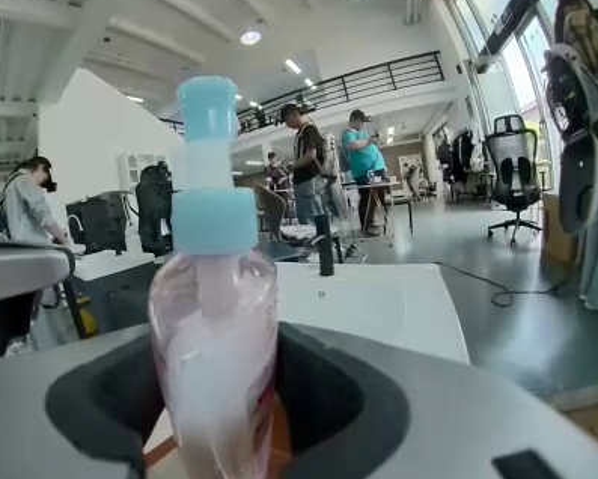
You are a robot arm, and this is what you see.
Tell me the distance from the viewpoint to the point at (274, 24). Measure in centimetres. Digits only. -> 492
Tell me how far into the scene the bottle at (208, 286) sits, measured from the camera. Measure in centimetres. Digits only. -> 6
Report the point-to-point distance between the point at (240, 231) and the point at (231, 41). Measure in centimetres. Digits only. -> 795
Give an estimate of the distance between the point at (274, 24) and the bottle at (208, 286). Measure in centimetres. Digits only. -> 778
